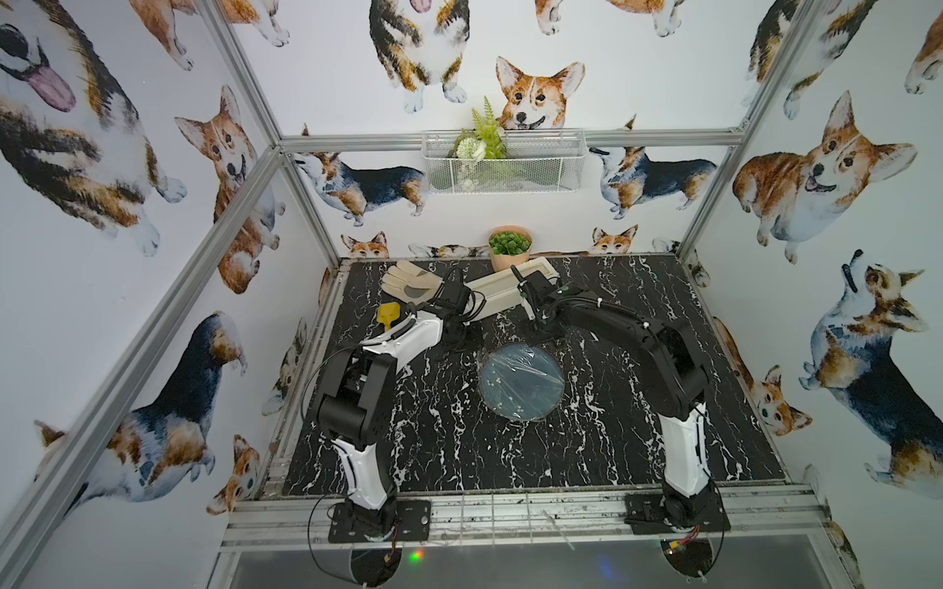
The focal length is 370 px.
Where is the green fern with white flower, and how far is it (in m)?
(482, 140), 0.835 m
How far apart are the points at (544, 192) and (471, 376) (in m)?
0.51
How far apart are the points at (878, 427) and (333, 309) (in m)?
1.29
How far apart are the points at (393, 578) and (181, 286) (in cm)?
65.4
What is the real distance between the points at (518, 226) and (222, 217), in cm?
78.5
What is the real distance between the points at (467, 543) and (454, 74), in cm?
101.1
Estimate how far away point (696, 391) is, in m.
0.56
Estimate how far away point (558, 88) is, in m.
0.88
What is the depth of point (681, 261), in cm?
126.8
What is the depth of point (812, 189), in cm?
78.7
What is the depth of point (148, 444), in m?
0.58
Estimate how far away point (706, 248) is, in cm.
118.4
